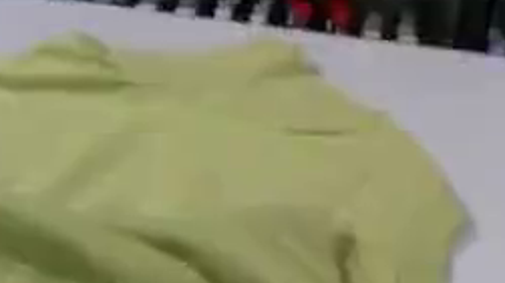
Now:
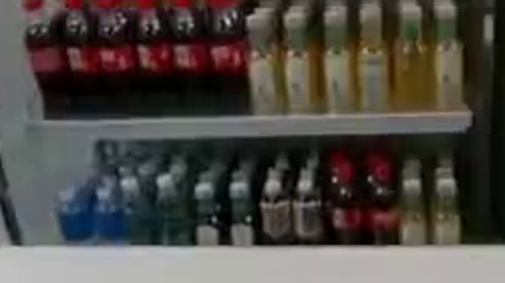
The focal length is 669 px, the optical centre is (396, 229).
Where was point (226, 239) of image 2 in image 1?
hidden
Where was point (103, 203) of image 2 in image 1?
hidden
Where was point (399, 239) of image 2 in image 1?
hidden
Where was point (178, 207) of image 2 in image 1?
hidden
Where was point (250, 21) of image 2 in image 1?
out of view
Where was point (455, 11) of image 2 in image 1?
out of view
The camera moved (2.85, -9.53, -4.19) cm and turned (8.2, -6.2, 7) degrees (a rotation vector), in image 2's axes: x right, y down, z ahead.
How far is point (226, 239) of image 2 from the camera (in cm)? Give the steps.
In image 1: hidden, so can't triangulate
Estimated depth ~ 143.2 cm
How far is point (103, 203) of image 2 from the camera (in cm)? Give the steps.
In image 1: hidden, so can't triangulate
Estimated depth ~ 139.4 cm
